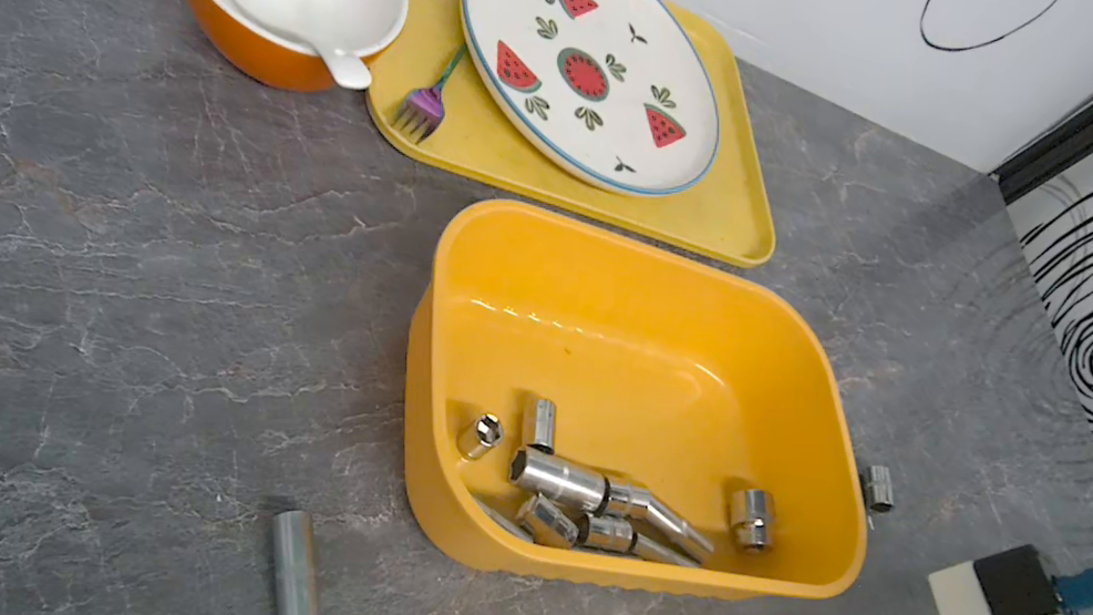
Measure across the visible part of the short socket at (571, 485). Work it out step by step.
Physical size ≈ 5.0 cm
Edges: (513, 462), (604, 499)
Size in pixels = sqrt((604 - 513)^2 + (499 - 462)^2) = 98 px
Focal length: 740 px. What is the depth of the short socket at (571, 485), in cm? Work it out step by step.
Distance from the camera = focal length * physical size / size in pixels = 740 * 5.0 / 98 = 37.8 cm
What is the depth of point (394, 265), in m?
0.391
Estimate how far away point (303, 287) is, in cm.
36.3
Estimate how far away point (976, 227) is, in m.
0.717
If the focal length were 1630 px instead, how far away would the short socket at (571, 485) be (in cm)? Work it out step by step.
Distance from the camera = focal length * physical size / size in pixels = 1630 * 5.0 / 98 = 83.2 cm
